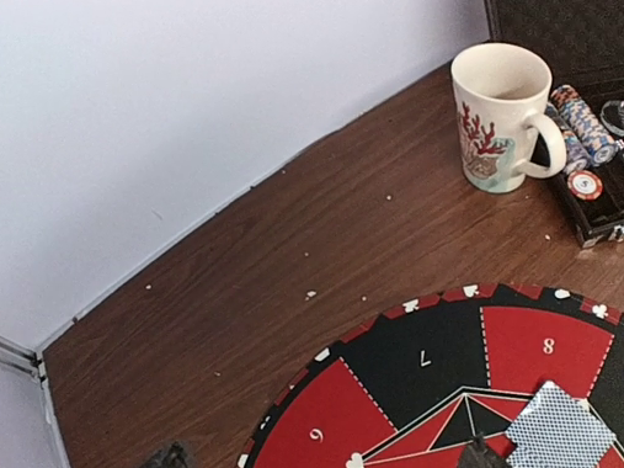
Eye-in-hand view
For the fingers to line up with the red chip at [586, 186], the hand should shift 27 cm to the right.
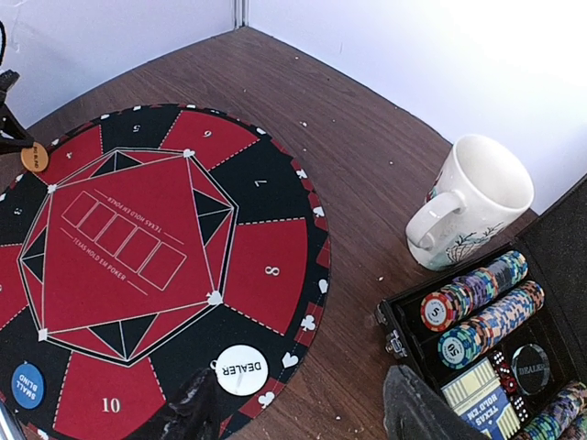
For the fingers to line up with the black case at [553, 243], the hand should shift 30 cm to the right.
